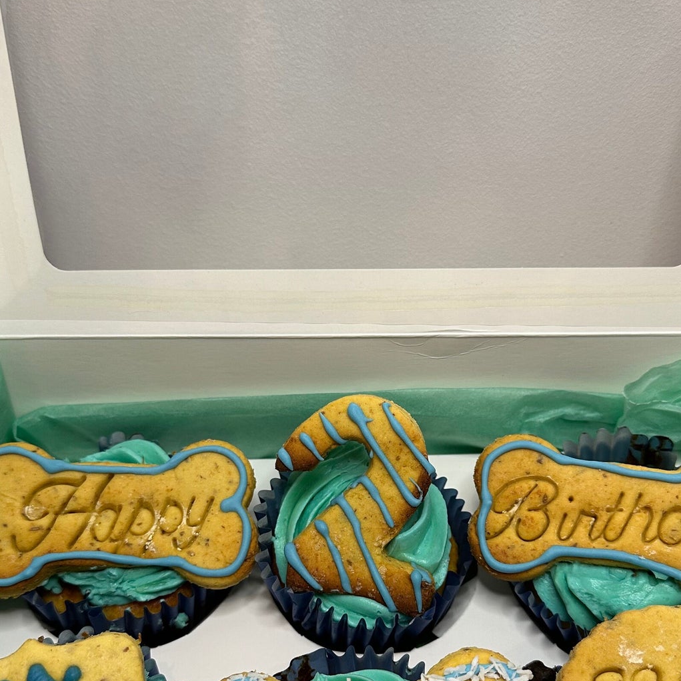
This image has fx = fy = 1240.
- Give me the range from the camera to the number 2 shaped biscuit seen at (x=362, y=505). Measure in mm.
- Looks like 342 millimetres.
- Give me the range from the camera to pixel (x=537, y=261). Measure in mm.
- Looks like 372 millimetres.
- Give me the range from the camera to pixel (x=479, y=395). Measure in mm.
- Looks like 387 millimetres.
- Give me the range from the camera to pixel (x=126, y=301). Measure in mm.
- Looks like 373 millimetres.
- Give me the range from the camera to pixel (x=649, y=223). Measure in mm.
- Looks like 365 millimetres.
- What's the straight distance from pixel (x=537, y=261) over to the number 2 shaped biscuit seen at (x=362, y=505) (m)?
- About 0.094 metres apart.
